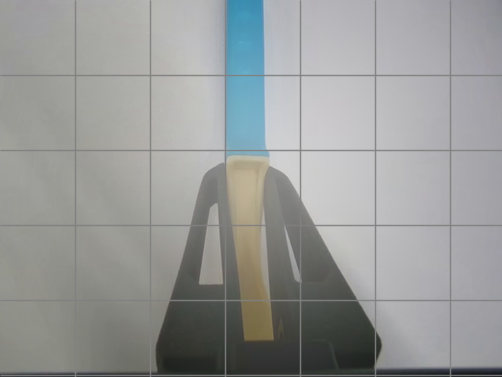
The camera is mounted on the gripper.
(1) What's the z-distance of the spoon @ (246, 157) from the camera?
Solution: From the lens, the spoon @ (246, 157) is about 11.4 cm away.
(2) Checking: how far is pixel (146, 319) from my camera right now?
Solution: The image puts pixel (146, 319) at a depth of 12.9 cm.
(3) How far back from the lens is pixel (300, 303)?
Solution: The range from the camera to pixel (300, 303) is 7.6 cm.
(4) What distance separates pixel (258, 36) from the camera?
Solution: Pixel (258, 36) sits 12.4 cm from the camera.
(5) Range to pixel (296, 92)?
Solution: Relative to the camera, pixel (296, 92) sits at a depth of 14.6 cm.
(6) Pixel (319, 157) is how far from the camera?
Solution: The camera's distance to pixel (319, 157) comes out to 14.4 cm.
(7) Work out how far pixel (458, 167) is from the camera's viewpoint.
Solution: From the viewpoint of this photo, pixel (458, 167) is 15.0 cm away.
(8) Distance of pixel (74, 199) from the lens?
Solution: The image puts pixel (74, 199) at a depth of 13.1 cm.
